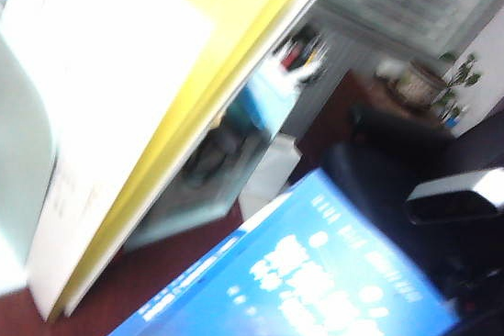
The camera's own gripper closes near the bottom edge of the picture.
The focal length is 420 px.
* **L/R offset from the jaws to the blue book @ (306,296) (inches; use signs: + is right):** +1.7
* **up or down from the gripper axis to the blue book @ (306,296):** down
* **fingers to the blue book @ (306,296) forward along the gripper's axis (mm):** 118
